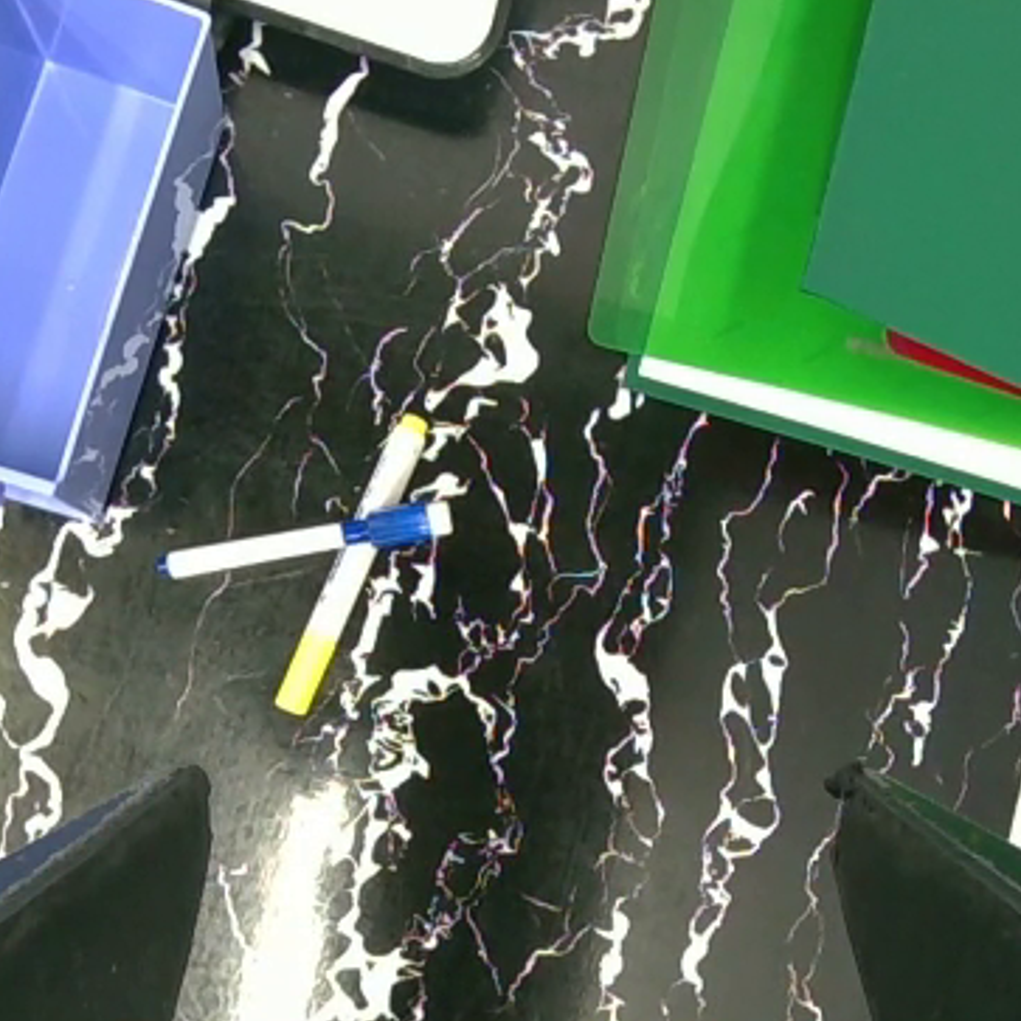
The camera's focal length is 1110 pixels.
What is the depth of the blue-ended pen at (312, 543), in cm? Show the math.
Actual size: about 11.0 cm
Endpoints: (162, 573), (449, 517)
Size in pixels = sqrt((449 - 162)^2 + (573 - 517)^2) = 292 px
Depth = focal length * actual size / size in pixels = 1110 * 11.0 / 292 = 41.8 cm
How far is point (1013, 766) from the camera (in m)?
0.462
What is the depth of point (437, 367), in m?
0.436
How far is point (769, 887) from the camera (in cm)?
44.8
